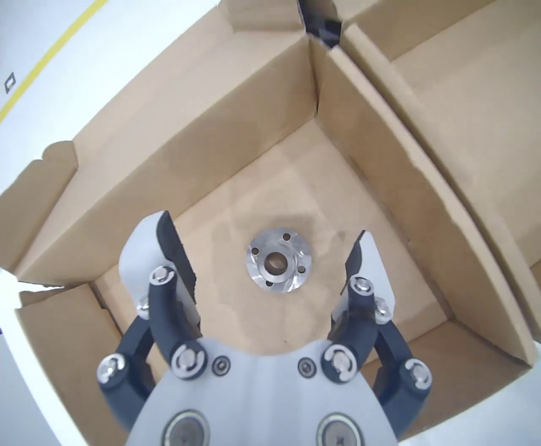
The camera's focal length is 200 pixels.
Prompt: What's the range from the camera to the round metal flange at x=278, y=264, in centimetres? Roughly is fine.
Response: 16 centimetres

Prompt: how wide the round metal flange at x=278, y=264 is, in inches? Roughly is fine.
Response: 2 inches

